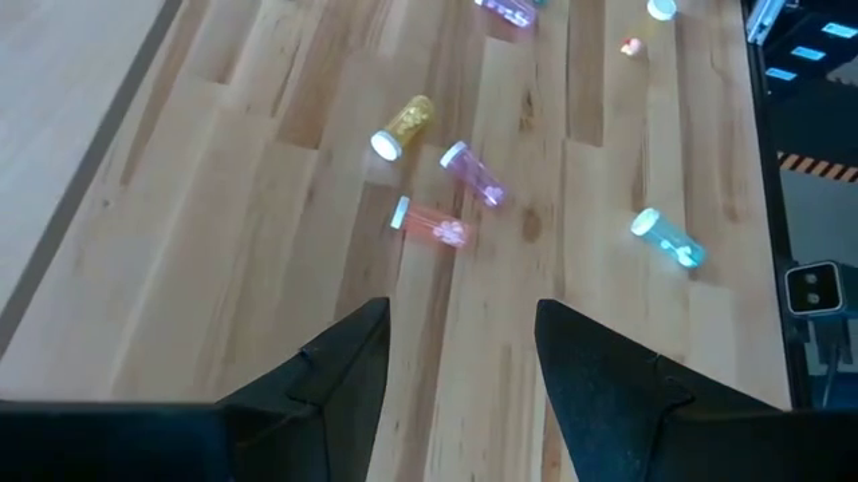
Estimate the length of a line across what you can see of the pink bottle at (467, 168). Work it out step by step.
Actual span ≈ 6.5 cm
Edge pixels: (448, 149), (501, 202)
Apparent span = √((501 - 448)² + (202 - 149)²) = 75 px
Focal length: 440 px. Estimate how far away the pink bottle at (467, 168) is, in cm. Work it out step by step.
Depth = focal length × actual span / apparent span = 440 × 6.5 / 75 = 38.1 cm
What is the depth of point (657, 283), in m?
0.392
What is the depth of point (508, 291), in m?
0.366
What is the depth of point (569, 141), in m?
0.423
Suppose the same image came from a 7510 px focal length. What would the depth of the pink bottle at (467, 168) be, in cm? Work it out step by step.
Depth = focal length × actual span / apparent span = 7510 × 6.5 / 75 = 650.9 cm
